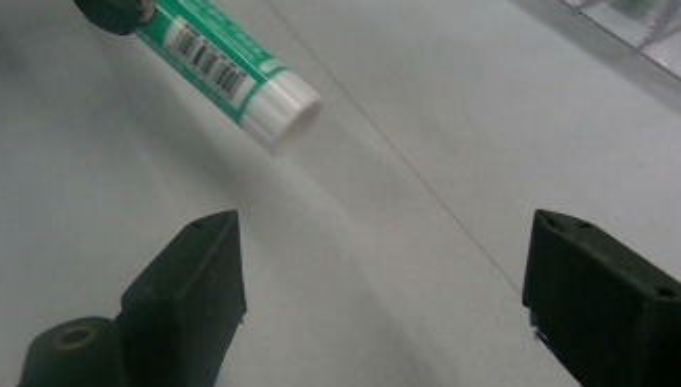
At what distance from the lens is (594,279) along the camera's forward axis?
0.075m

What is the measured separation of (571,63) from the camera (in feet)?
0.770

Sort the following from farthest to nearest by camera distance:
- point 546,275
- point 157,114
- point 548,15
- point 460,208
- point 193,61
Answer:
point 548,15, point 157,114, point 460,208, point 193,61, point 546,275

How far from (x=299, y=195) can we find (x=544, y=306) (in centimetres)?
11.7

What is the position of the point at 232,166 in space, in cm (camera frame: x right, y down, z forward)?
(-4.6, -1.2, 19.7)

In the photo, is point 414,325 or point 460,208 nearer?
point 414,325

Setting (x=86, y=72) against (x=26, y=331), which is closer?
(x=26, y=331)

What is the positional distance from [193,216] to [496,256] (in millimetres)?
120

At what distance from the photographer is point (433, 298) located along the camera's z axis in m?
0.164

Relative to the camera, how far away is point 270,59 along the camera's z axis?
0.143 m

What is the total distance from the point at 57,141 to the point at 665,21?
11.61 inches

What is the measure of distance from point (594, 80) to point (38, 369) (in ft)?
0.822

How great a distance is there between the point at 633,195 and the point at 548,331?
5.26 inches

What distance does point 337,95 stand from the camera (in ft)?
0.727

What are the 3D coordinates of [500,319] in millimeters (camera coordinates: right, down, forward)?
(57, 45, 159)

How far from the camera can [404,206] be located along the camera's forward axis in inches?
7.32

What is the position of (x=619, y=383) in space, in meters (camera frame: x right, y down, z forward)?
(0.044, 0.030, 0.069)

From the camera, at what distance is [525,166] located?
19.7 cm

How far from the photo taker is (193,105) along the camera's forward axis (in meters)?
0.217

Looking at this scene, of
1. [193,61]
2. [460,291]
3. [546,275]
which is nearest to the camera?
[546,275]

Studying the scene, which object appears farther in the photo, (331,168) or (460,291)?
(331,168)

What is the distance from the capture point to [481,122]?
0.695ft

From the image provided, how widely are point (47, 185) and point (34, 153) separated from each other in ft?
0.066
